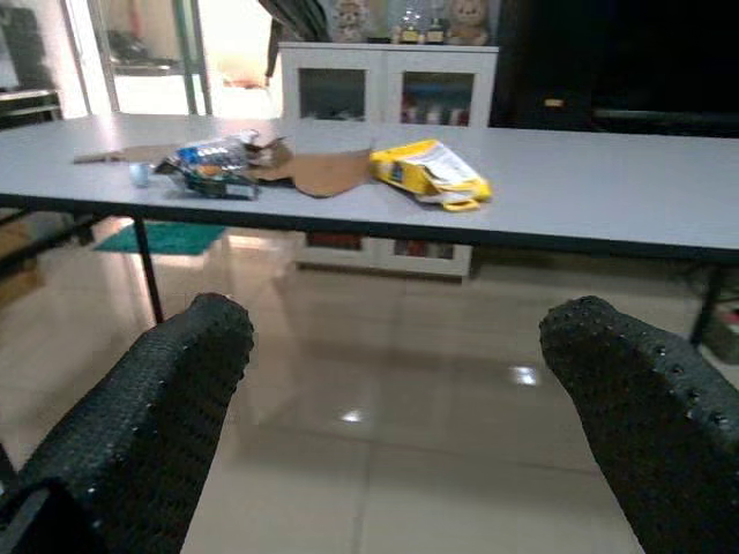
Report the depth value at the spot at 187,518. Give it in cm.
Somewhere near 7.4 cm.
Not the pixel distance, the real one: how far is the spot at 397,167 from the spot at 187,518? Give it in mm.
Roughly 558 mm in a straight line.
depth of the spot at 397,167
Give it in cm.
Roughly 60.0 cm from the viewpoint.
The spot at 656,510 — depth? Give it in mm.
Somewhere near 71 mm.
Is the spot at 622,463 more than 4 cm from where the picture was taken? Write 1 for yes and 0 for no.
1
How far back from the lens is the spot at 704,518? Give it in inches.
It's roughly 2.4 in from the lens.
